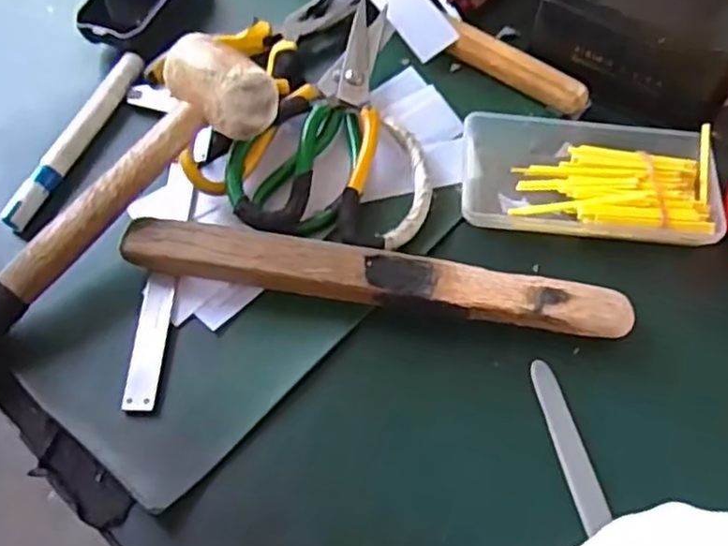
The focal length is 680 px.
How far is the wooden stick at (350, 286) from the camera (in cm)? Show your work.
Edge pixels: (124, 240), (634, 315)
True size ≈ 28.1 cm
Apparent size = √((634 − 124)² + (315 − 240)²) = 515 px
Depth = focal length × true size ÷ apparent size = 680 × 28.1 ÷ 515 = 37.1 cm
